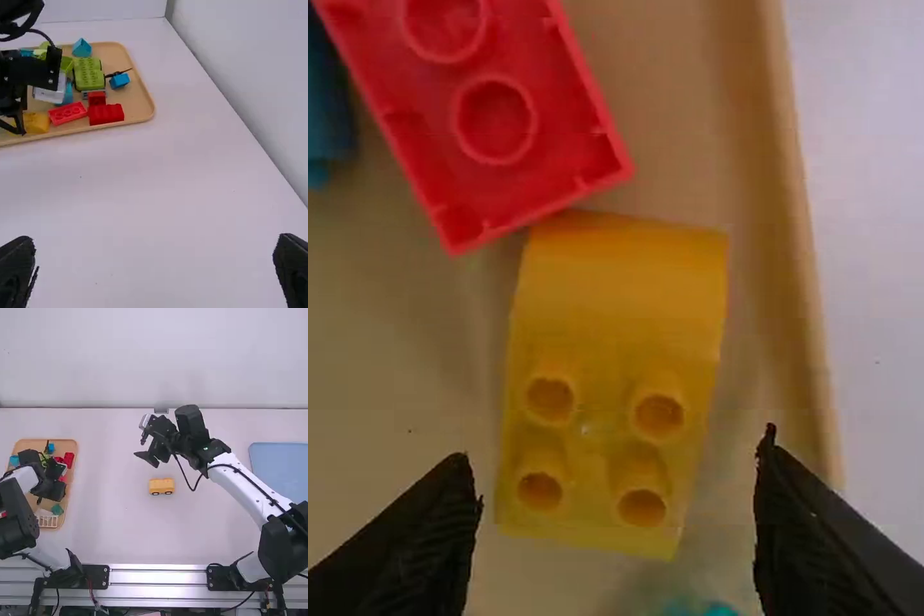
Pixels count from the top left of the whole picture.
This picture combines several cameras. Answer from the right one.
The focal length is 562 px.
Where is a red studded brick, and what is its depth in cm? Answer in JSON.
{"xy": [550, 142], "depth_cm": 8.3}
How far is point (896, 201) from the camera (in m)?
0.097
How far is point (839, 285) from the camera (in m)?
0.102
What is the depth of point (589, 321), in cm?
8.3
